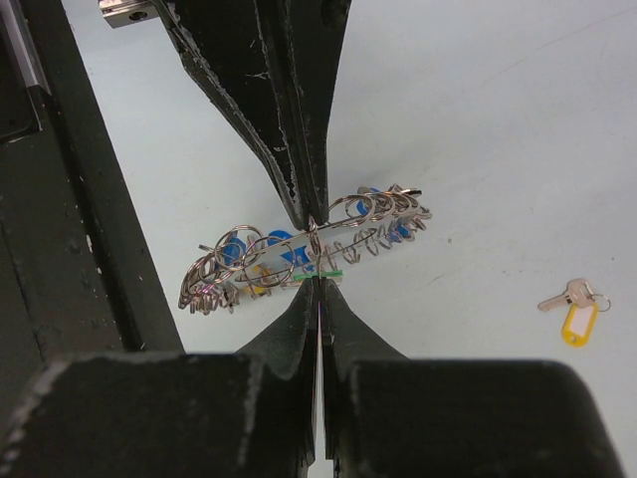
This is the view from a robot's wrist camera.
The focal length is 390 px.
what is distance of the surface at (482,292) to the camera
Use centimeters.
Around 34.9 cm
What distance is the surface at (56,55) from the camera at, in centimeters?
Around 35.3 cm
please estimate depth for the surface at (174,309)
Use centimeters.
Around 32.8 cm
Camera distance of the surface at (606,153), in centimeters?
Around 38.3 cm
